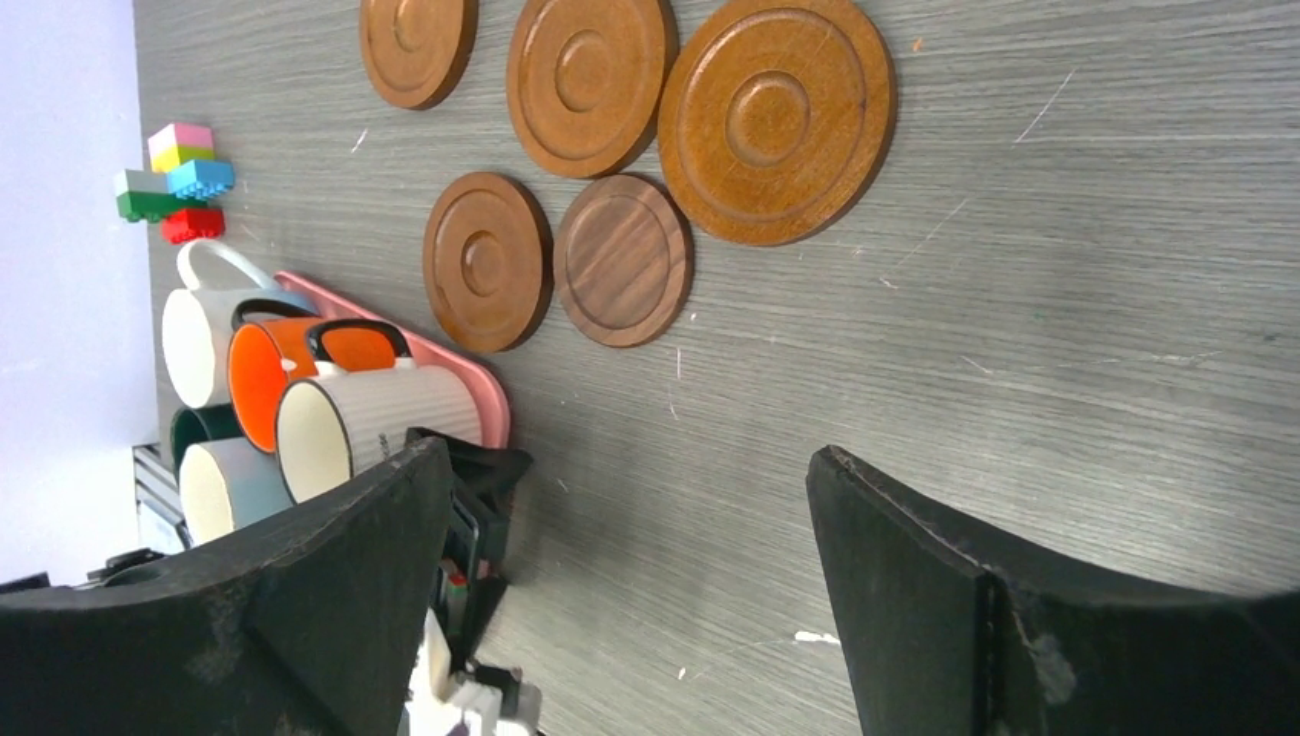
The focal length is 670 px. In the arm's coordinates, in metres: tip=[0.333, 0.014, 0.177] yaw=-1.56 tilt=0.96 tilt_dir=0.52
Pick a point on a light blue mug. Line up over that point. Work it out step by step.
Light blue mug: pixel (230, 483)
Where the gripper would land: (856, 391)
Gap right in the picture ~ -0.359 m
Gap up in the picture ~ -0.069 m
Picture right, in the arm's axes = (cos(yaw), sin(yaw)) = (cos(-1.56), sin(-1.56)) = (0.011, -1.000)
Picture up, in the arm's axes = (-sin(yaw), cos(yaw)) = (1.000, 0.011)
Move = gap right * picture right + gap up * picture up = -0.359 * (0.011, -1.000) + (-0.069) * (1.000, 0.011) = (-0.073, 0.358) m
Target = tip + move = (0.333, 0.014) + (-0.073, 0.358) = (0.260, 0.372) m
Length of the move = sqrt((-0.073)**2 + 0.358**2) = 0.365 m
Already lined up (within 0.02 m)? 0.365 >= 0.02, so no
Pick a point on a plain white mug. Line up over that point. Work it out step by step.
Plain white mug: pixel (198, 328)
Where the gripper would land: (856, 391)
Gap right in the picture ~ -0.434 m
Gap up in the picture ~ 0.028 m
Picture right, in the arm's axes = (cos(yaw), sin(yaw)) = (cos(-1.56), sin(-1.56)) = (0.011, -1.000)
Picture up, in the arm's axes = (-sin(yaw), cos(yaw)) = (1.000, 0.011)
Move = gap right * picture right + gap up * picture up = -0.434 * (0.011, -1.000) + 0.028 * (1.000, 0.011) = (0.023, 0.434) m
Target = tip + move = (0.333, 0.014) + (0.023, 0.434) = (0.356, 0.448) m
Length of the move = sqrt(0.023**2 + 0.434**2) = 0.435 m
Already lined up (within 0.02 m)? 0.435 >= 0.02, so no
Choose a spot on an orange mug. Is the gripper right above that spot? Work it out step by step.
Orange mug: pixel (276, 376)
Where the gripper would land: (856, 391)
Gap right in the picture ~ -0.332 m
Gap up in the picture ~ -0.002 m
Picture right, in the arm's axes = (cos(yaw), sin(yaw)) = (cos(-1.56), sin(-1.56)) = (0.011, -1.000)
Picture up, in the arm's axes = (-sin(yaw), cos(yaw)) = (1.000, 0.011)
Move = gap right * picture right + gap up * picture up = -0.332 * (0.011, -1.000) + (-0.002) * (1.000, 0.011) = (-0.006, 0.332) m
Target = tip + move = (0.333, 0.014) + (-0.006, 0.332) = (0.327, 0.346) m
Length of the move = sqrt((-0.006)**2 + 0.332**2) = 0.332 m
Lined up (within 0.02 m)? 0.332 >= 0.02, so no
